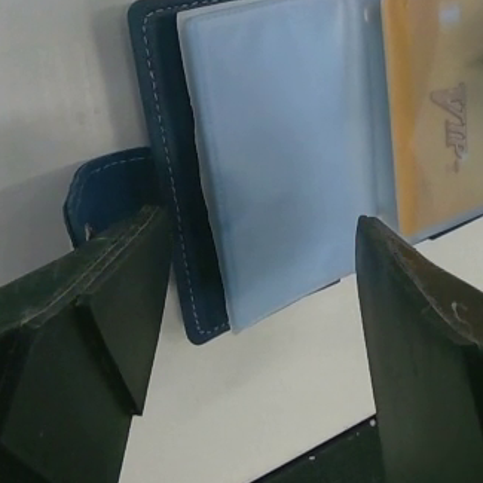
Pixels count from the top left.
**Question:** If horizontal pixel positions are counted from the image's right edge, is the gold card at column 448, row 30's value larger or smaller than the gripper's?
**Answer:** smaller

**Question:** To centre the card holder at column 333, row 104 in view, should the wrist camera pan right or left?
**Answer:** right

